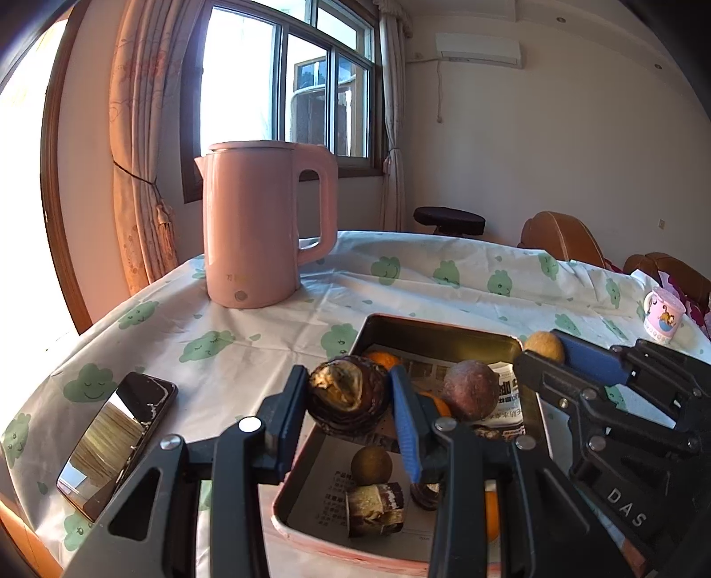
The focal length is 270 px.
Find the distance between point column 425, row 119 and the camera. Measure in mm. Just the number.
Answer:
2035
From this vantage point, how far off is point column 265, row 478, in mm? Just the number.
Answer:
64
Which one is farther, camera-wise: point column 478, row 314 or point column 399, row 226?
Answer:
point column 399, row 226
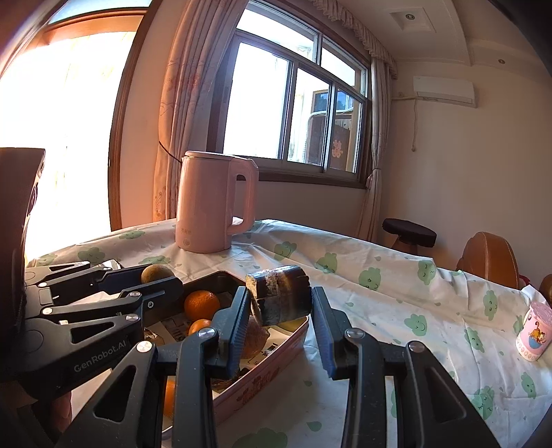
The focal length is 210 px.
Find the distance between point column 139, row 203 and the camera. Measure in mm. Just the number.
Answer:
909
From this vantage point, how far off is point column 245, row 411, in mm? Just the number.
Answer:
140
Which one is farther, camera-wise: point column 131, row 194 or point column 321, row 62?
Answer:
point column 321, row 62
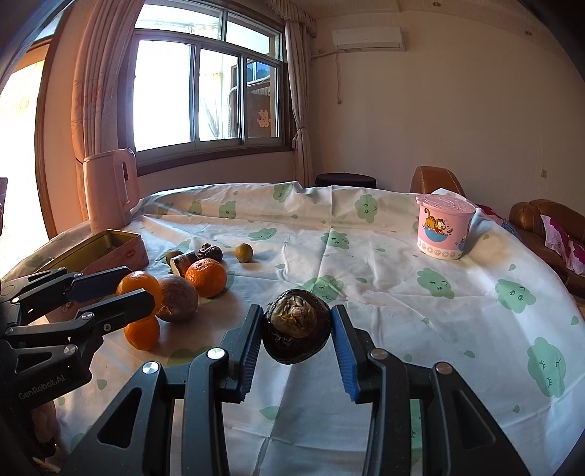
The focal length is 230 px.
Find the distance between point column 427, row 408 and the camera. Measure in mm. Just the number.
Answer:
56
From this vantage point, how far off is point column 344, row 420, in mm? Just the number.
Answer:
110
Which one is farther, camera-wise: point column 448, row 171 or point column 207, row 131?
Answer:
point column 207, row 131
